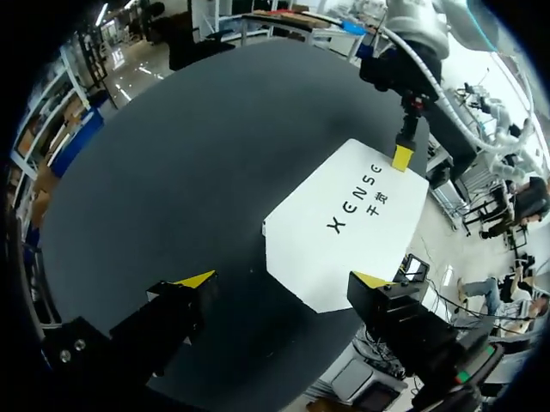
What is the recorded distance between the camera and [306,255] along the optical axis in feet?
0.65

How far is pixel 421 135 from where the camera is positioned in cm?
39.4

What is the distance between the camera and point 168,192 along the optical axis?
0.752 ft

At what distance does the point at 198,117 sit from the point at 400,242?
39.0 cm

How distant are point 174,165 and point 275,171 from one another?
16.2 cm

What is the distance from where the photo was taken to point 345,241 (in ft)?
0.65

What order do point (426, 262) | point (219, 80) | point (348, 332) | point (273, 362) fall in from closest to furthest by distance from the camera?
point (273, 362)
point (348, 332)
point (219, 80)
point (426, 262)

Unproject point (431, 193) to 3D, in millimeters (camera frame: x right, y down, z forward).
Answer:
(1458, -182, 1325)

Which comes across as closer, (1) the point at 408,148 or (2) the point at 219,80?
(1) the point at 408,148

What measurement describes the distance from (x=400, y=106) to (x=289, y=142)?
46.4 cm

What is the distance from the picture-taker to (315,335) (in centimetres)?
19.4

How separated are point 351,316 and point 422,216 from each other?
1.50m

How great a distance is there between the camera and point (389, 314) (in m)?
0.06

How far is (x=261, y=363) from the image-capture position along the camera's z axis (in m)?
0.17

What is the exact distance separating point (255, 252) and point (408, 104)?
275 millimetres

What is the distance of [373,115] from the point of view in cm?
36.5

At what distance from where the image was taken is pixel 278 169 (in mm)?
267

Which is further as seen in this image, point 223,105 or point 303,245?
point 223,105

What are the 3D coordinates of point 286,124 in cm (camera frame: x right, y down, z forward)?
(0.7, -15.8, 30.2)

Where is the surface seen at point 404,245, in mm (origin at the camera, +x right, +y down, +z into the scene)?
(151, 42, 186)

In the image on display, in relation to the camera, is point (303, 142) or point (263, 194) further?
point (303, 142)

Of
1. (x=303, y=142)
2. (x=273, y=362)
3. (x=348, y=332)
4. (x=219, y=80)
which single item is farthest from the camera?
(x=219, y=80)

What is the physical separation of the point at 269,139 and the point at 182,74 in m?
0.37
